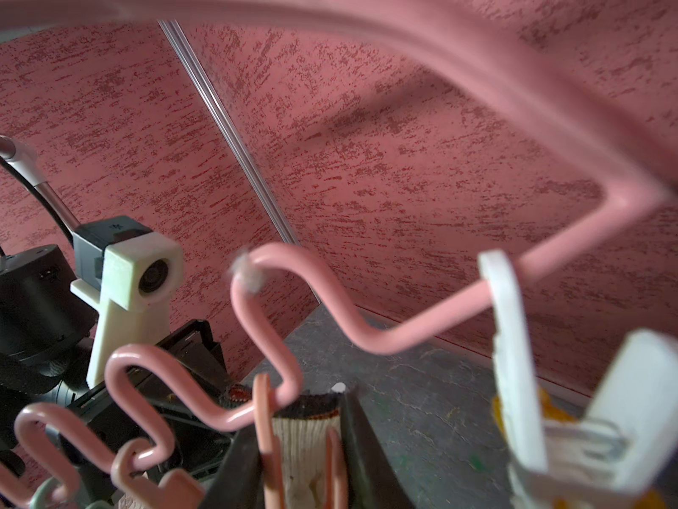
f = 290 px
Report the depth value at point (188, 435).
0.157 meters
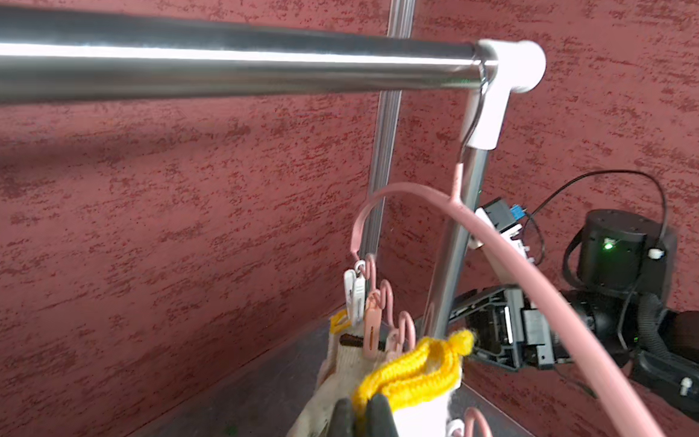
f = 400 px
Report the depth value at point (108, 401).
0.663 meters
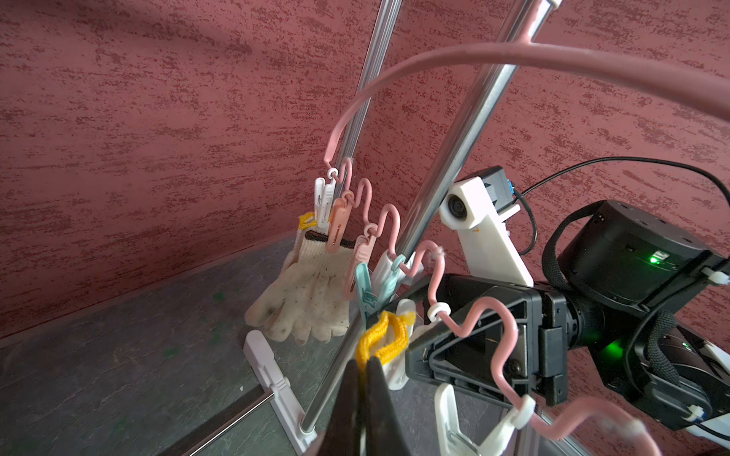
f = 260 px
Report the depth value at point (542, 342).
0.154 meters
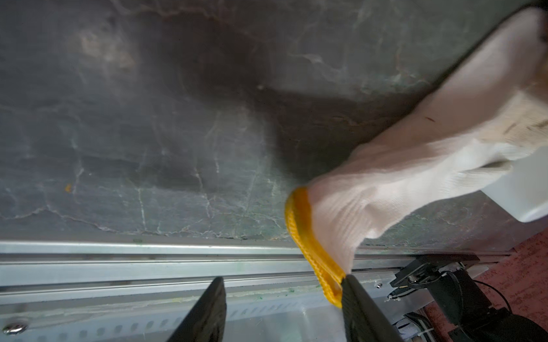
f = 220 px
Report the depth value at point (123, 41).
0.066 meters
